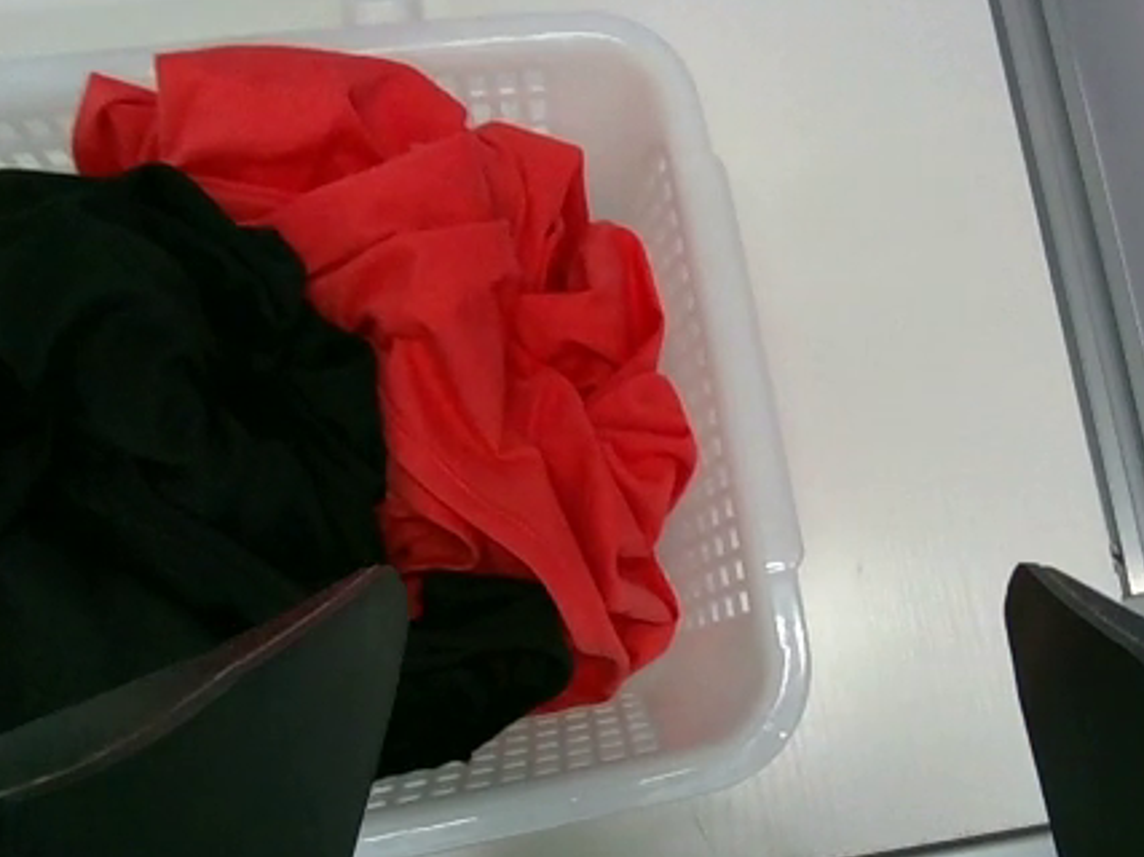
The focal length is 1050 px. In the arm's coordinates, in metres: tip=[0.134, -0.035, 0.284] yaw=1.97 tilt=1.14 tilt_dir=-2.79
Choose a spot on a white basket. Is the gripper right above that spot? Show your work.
White basket: pixel (711, 711)
Where the gripper would land: (631, 681)
Offset right in the picture: about 0.023 m
Offset up in the picture: about -0.012 m
Picture right, in the arm's axes = (cos(yaw), sin(yaw)) = (cos(1.97), sin(1.97)) = (-0.389, 0.921)
Picture up, in the arm's axes = (-sin(yaw), cos(yaw)) = (-0.921, -0.389)
Move = offset right * picture right + offset up * picture up = 0.023 * (-0.389, 0.921) + (-0.012) * (-0.921, -0.389) = (0.002, 0.026) m
Goal = tip + move = (0.134, -0.035) + (0.002, 0.026) = (0.136, -0.009) m
Length of the move = sqrt(0.002^2 + 0.026^2) = 0.026 m
Lined up (within 0.02 m)? 0.026 >= 0.02, so no
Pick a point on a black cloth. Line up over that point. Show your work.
Black cloth: pixel (121, 453)
Where the gripper would land: (631, 681)
Offset right in the picture: about -0.143 m
Offset up in the picture: about 0.053 m
Picture right, in the arm's axes = (cos(yaw), sin(yaw)) = (cos(1.97), sin(1.97)) = (-0.389, 0.921)
Picture up, in the arm's axes = (-sin(yaw), cos(yaw)) = (-0.921, -0.389)
Move = offset right * picture right + offset up * picture up = -0.143 * (-0.389, 0.921) + 0.053 * (-0.921, -0.389) = (0.007, -0.152) m
Goal = tip + move = (0.134, -0.035) + (0.007, -0.152) = (0.141, -0.187) m
Length of the move = sqrt(0.007^2 + (-0.152)^2) = 0.152 m
Lined up before moving (within 0.02 m)? 0.152 >= 0.02, so no
